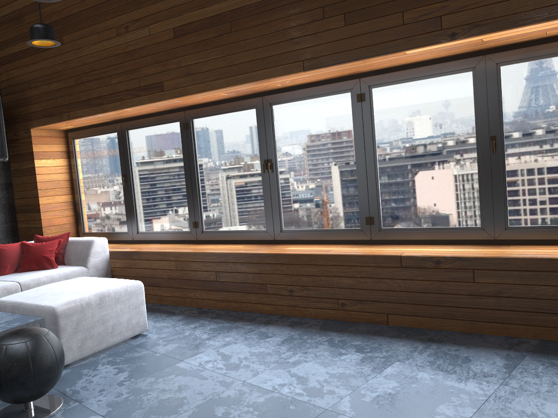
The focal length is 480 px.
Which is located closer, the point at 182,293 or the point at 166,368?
the point at 166,368

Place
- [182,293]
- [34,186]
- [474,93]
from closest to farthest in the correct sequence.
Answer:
[474,93]
[182,293]
[34,186]

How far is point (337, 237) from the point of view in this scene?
4.23 m

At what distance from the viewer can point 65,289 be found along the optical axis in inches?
144

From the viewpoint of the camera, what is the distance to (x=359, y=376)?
9.03 feet

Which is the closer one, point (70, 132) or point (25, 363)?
point (25, 363)

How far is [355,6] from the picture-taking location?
347 cm

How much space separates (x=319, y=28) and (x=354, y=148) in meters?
1.02

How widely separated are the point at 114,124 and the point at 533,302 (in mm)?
4556

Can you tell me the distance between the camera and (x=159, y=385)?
2.87 m

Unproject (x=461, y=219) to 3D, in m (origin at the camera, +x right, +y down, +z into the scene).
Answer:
(1.39, 0.08, 3.70)

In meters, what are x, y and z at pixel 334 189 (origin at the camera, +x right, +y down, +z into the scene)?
(0.49, -0.16, 4.21)

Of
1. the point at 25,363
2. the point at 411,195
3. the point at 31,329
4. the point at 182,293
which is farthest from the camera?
the point at 182,293

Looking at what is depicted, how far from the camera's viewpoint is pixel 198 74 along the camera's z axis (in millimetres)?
4263

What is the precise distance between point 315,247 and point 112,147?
2880 millimetres

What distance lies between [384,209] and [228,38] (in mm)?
1938

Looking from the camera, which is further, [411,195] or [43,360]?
[411,195]

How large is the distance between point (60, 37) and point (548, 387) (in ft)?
17.5

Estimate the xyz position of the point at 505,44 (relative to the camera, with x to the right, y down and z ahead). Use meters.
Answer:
(1.58, -1.14, 3.36)

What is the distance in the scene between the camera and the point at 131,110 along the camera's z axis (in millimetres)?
4872

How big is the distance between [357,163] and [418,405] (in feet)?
7.14

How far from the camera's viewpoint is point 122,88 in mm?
4765

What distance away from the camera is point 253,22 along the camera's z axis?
3914 mm
